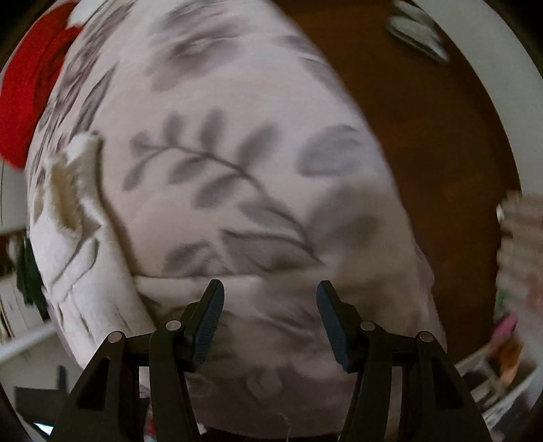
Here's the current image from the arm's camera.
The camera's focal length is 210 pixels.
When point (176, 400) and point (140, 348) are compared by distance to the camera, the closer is point (176, 400).
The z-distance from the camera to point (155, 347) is 0.059 metres.
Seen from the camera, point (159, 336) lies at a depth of 0.064 metres.
